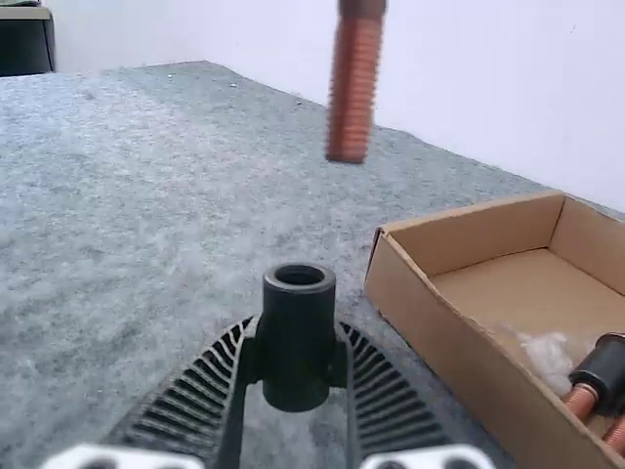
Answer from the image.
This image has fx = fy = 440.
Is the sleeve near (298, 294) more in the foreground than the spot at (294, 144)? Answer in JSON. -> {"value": true}
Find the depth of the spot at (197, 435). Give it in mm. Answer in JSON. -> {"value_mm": 80}
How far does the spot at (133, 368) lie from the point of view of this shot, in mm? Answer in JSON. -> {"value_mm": 179}
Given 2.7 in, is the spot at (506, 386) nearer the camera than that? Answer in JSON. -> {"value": false}
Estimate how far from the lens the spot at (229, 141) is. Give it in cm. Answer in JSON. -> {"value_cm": 44.1}
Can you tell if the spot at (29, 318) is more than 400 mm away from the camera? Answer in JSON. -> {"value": false}
